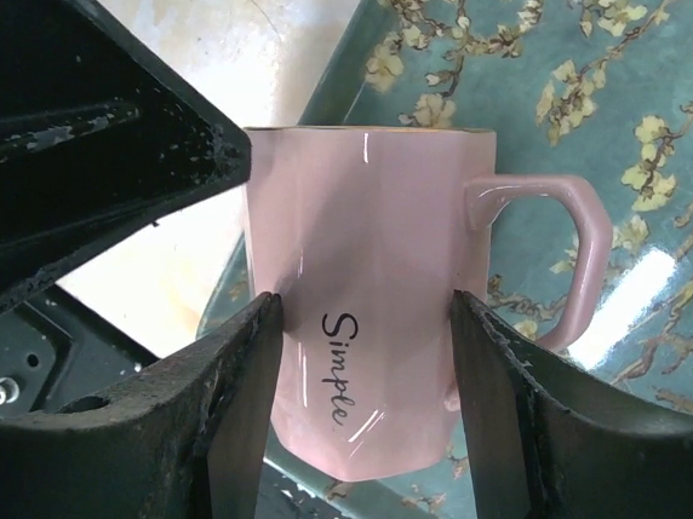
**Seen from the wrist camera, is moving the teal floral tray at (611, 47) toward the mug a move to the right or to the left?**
Left.

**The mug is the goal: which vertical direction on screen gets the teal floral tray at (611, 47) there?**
Down.

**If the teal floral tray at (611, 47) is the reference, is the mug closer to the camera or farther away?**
Closer.

